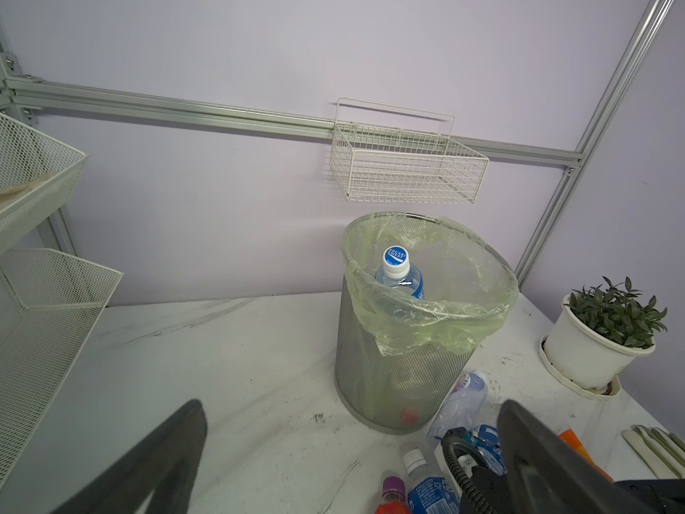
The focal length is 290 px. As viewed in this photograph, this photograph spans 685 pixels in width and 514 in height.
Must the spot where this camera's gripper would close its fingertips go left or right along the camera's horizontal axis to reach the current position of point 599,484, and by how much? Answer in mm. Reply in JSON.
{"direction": "right", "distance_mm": 52}

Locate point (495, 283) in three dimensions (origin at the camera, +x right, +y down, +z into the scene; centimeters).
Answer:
(23.1, 3.7, 42.5)

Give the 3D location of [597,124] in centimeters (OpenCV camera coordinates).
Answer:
(66.0, -31.9, 71.0)

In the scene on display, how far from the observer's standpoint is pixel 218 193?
601 millimetres

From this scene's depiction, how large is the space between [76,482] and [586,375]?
0.90 meters

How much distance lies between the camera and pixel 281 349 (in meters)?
0.61

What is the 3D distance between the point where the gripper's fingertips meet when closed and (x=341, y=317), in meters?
0.39

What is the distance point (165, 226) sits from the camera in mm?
610

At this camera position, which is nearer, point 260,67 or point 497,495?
point 497,495

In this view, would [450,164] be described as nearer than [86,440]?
No

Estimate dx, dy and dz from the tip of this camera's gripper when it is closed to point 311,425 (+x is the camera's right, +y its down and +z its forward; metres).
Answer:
(-0.054, 0.216, 0.397)

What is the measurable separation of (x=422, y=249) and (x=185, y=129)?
47.9 centimetres

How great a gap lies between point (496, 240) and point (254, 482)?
0.83 meters

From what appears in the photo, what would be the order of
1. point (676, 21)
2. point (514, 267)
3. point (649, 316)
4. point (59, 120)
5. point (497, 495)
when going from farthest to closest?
point (514, 267) → point (676, 21) → point (649, 316) → point (59, 120) → point (497, 495)

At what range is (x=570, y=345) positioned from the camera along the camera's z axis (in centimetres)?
60.9

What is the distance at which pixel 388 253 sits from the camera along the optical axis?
0.33 metres

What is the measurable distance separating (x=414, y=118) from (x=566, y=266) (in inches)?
24.80

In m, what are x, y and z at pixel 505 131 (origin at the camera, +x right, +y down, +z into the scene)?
(0.394, -0.284, 0.675)

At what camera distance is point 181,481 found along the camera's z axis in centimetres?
8.5

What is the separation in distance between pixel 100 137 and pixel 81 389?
0.40 m

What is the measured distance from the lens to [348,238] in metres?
0.43

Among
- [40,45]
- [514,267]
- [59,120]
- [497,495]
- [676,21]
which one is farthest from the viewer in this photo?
[514,267]

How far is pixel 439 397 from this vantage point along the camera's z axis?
461 millimetres

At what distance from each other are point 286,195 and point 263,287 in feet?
0.79

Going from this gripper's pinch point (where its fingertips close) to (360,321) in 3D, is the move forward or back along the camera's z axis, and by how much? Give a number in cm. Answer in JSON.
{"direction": "forward", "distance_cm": 28.9}

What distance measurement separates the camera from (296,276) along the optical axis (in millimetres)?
753

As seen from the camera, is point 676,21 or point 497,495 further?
point 676,21
